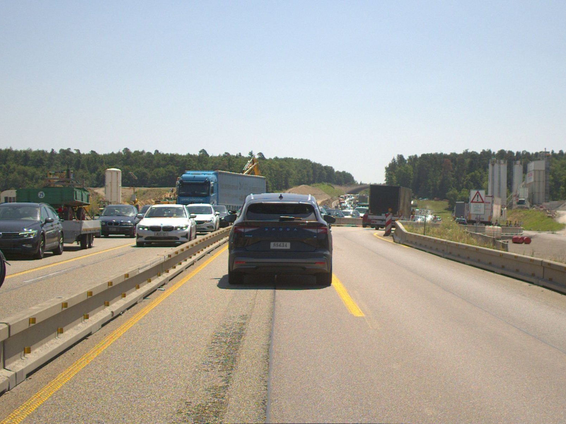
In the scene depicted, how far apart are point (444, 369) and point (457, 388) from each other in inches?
45.2

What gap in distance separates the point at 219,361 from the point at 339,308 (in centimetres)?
575

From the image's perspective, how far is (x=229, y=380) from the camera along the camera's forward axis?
33.1 feet

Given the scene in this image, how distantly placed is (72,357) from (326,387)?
118 inches

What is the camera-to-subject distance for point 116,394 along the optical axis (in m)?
9.46

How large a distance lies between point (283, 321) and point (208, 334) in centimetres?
160

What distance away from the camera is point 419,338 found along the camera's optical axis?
13.5 metres

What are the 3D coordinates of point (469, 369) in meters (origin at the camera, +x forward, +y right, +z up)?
(11.12, 1.72, -1.44)

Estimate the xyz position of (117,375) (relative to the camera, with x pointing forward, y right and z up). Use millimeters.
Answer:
(10520, -1434, -1409)

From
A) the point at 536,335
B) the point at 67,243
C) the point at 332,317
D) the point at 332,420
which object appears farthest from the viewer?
the point at 67,243

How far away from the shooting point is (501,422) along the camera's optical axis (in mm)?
8381

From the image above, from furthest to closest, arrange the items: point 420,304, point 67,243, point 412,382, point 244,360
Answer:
point 67,243, point 420,304, point 244,360, point 412,382

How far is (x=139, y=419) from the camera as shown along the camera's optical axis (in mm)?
8311

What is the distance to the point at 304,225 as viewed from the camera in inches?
782

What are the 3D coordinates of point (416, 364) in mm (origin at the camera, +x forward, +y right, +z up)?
(11251, 1243, -1411)

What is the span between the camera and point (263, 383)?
32.3ft

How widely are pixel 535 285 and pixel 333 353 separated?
477 inches

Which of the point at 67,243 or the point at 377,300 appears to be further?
the point at 67,243

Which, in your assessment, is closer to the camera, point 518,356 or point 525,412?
point 525,412

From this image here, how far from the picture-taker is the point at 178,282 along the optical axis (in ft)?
71.9

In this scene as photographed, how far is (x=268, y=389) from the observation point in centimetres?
957

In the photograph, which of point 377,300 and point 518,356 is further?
point 377,300

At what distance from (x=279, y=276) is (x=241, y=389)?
35.3 ft
